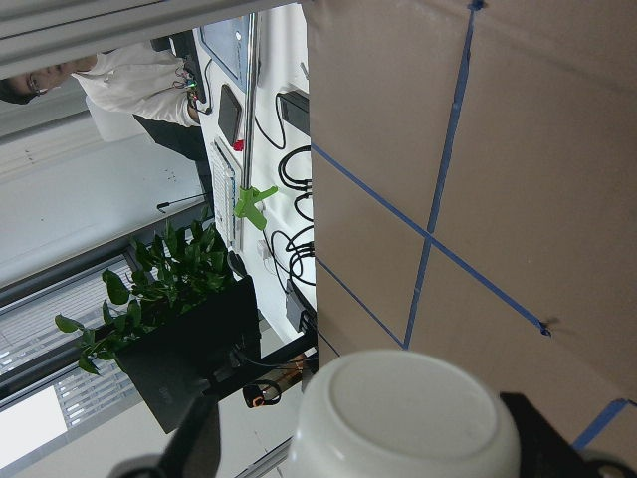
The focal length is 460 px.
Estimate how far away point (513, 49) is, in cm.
35.0
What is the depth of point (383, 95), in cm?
49.5
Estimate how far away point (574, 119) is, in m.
0.333
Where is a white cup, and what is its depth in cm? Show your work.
Position in the image: (385, 413)
Edge pixels: (300, 414), (509, 414)
Size in the image = 509 - 300 = 209 px
Real size ≈ 5.1 cm
Depth = focal length * real size / size in the image = 460 * 5.1 / 209 = 11.2 cm
